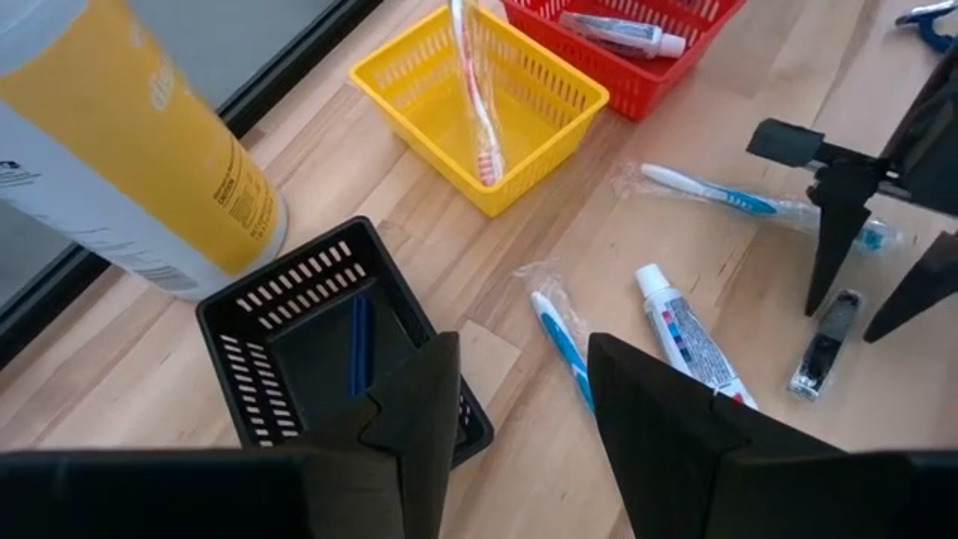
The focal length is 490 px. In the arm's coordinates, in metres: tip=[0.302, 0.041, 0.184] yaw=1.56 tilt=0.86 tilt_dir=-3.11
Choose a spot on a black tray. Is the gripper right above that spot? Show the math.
Black tray: pixel (324, 345)
Going straight down, the gripper lands at: (518, 471)
Error right in the image ≈ -0.124 m
Error up in the image ≈ 0.077 m
Image right, in the arm's axes = (cos(yaw), sin(yaw)) = (cos(1.56), sin(1.56)) = (0.011, 1.000)
Image up, in the arm's axes = (-sin(yaw), cos(yaw)) = (-1.000, 0.011)
Move = error right × image right + error up × image up = -0.124 × (0.011, 1.000) + 0.077 × (-1.000, 0.011) = (-0.078, -0.123) m
Target = tip + move = (0.302, 0.041) + (-0.078, -0.123) = (0.224, -0.082) m
Length of the move = √((-0.078)² + (-0.123)²) = 0.146 m
Lined up (within 0.02 m)? 0.146 ≥ 0.02, so no
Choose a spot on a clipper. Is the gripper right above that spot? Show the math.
Clipper: pixel (827, 345)
Going straight down, the gripper lands at: (518, 471)
Error right in the image ≈ 0.183 m
Error up in the image ≈ 0.066 m
Image right, in the arm's axes = (cos(yaw), sin(yaw)) = (cos(1.56), sin(1.56)) = (0.011, 1.000)
Image up, in the arm's axes = (-sin(yaw), cos(yaw)) = (-1.000, 0.011)
Move = error right × image right + error up × image up = 0.183 × (0.011, 1.000) + 0.066 × (-1.000, 0.011) = (-0.064, 0.184) m
Target = tip + move = (0.302, 0.041) + (-0.064, 0.184) = (0.238, 0.225) m
Length of the move = √((-0.064)² + 0.184²) = 0.195 m
Lined up (within 0.02 m)? 0.195 ≥ 0.02, so no
